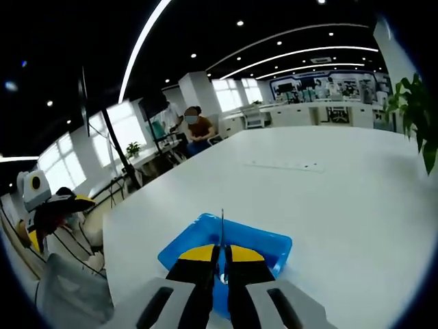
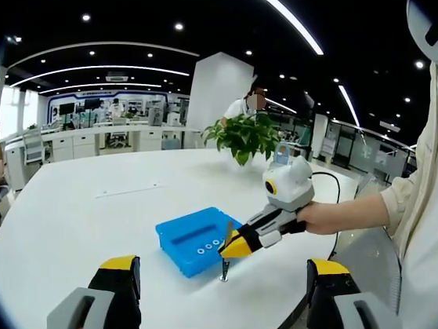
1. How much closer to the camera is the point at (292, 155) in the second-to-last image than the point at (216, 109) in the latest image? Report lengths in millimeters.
2517 millimetres.
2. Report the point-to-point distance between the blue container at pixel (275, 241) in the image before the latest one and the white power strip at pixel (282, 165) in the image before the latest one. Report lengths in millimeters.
Approximately 320 millimetres.
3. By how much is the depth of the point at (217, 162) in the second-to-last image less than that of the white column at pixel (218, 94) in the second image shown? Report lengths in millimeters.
2264 millimetres.
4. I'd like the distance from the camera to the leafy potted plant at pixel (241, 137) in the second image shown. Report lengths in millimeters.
Approximately 725 millimetres.
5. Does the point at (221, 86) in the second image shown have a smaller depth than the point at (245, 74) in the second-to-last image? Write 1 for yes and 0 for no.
1
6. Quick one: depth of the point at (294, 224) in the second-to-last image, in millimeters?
Approximately 228 millimetres.
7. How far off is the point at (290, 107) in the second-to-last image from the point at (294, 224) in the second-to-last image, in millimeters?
Approximately 2411 millimetres.
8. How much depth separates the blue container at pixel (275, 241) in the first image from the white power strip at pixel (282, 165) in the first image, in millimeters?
Approximately 270 millimetres.
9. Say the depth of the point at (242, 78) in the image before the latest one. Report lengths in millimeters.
Approximately 5214 millimetres.
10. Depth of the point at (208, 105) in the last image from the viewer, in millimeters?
Approximately 2993 millimetres.
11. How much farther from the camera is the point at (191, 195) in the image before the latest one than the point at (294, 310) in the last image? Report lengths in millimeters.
264 millimetres.
